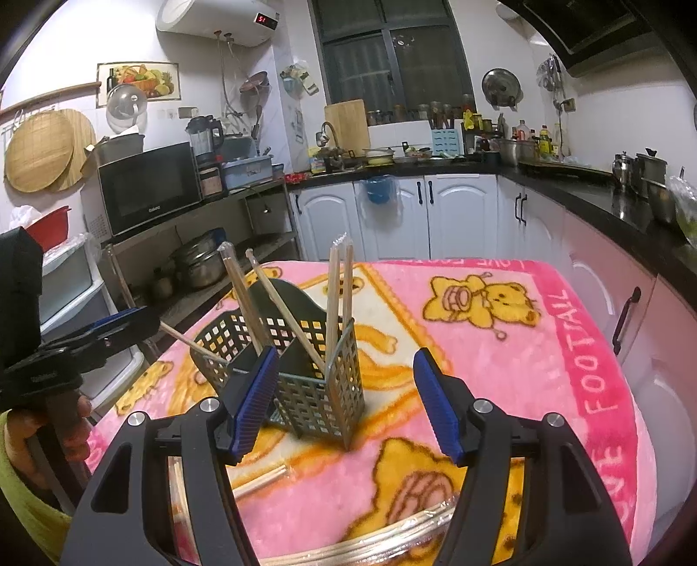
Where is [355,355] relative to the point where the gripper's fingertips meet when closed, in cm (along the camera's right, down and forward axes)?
(0.8, 3.3, 13.1)

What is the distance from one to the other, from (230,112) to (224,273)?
120.5 cm

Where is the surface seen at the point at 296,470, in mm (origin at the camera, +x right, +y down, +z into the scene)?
(-51, 191, 227)

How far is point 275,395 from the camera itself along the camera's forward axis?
0.779ft

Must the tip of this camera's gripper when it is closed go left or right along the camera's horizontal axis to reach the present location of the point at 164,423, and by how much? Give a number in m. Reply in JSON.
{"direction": "left", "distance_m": 0.061}

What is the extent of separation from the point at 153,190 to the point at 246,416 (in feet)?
3.311

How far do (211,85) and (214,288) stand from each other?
1.396 meters

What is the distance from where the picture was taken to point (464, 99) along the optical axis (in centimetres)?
144.2

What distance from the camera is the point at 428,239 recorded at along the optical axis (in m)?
1.496

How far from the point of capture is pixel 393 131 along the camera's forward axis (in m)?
1.711

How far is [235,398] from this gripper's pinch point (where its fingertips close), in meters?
0.062

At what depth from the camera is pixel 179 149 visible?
2.540 feet

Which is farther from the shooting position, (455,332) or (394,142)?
(394,142)

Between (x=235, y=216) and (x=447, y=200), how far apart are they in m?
1.347

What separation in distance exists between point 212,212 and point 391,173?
109.8cm

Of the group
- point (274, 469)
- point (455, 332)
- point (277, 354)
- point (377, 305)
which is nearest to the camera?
point (277, 354)

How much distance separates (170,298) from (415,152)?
164.0 centimetres

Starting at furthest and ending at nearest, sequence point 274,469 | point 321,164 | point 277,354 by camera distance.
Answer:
1. point 321,164
2. point 274,469
3. point 277,354

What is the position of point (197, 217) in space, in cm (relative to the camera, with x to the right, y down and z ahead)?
(-87.4, -40.6, 136.6)

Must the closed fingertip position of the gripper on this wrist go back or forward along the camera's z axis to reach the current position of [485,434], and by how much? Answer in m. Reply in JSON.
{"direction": "back", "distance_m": 0.068}

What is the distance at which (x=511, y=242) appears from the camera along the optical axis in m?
1.066

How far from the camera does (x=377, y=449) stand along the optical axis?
0.238 meters

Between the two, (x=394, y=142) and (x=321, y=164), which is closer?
(x=394, y=142)

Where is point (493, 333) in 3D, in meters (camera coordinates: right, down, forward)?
(0.222, 0.071, 0.355)

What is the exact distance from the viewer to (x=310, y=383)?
208 millimetres

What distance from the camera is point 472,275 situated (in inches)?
20.56
